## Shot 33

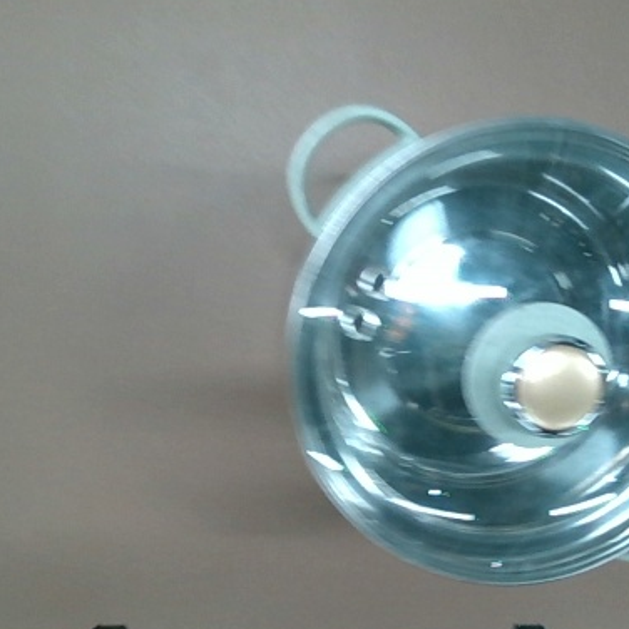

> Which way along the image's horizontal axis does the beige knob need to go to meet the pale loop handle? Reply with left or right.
left
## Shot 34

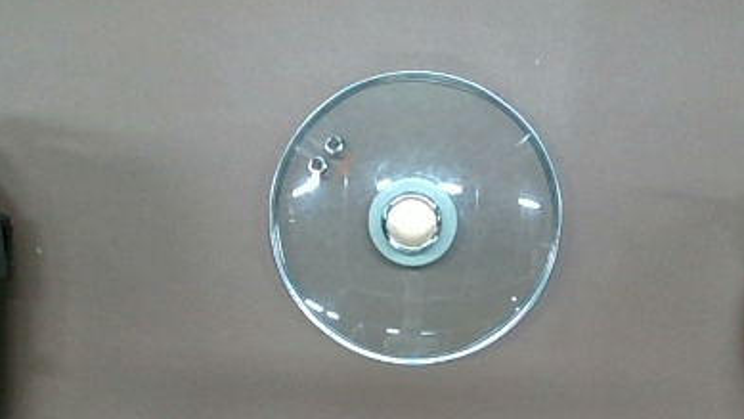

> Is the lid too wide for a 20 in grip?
nope
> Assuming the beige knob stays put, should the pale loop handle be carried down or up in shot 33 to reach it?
down
